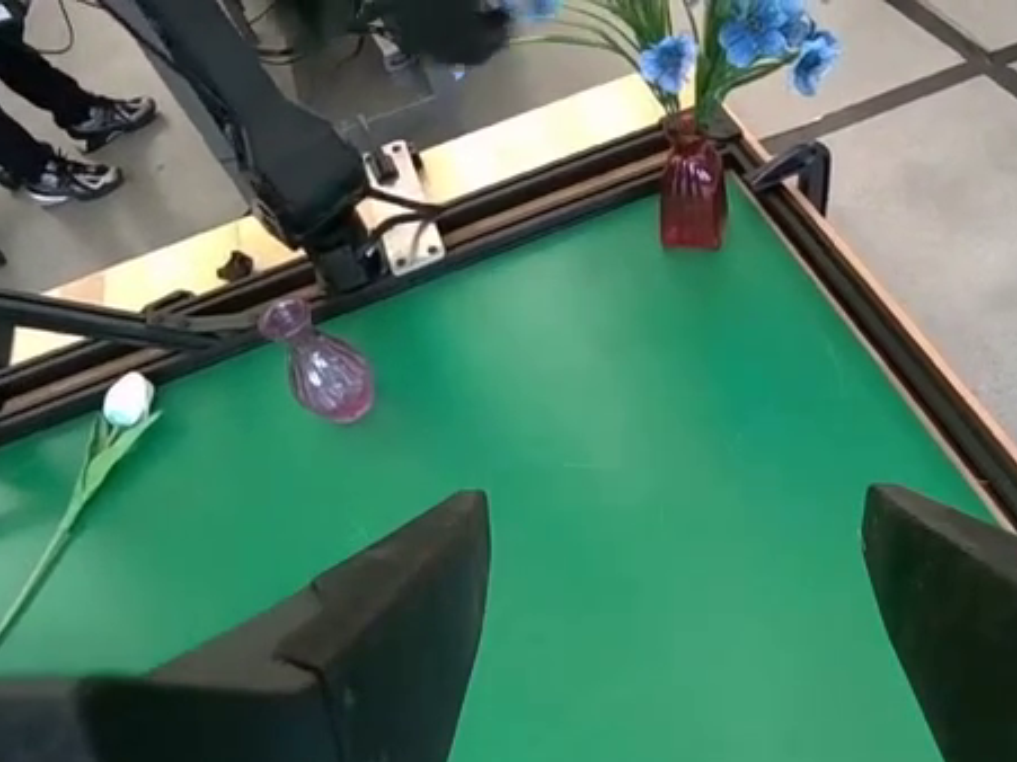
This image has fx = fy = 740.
Input: Should a rope on the white flower at pixel (131, 393) be pulled rightwards to centre it in the frame?
Output: yes
Input: Suppose the white flower at pixel (131, 393) and a cup placed at the exact middle of the image trade positions. Which way does the white flower at pixel (131, 393) travel, right or left?
Output: right
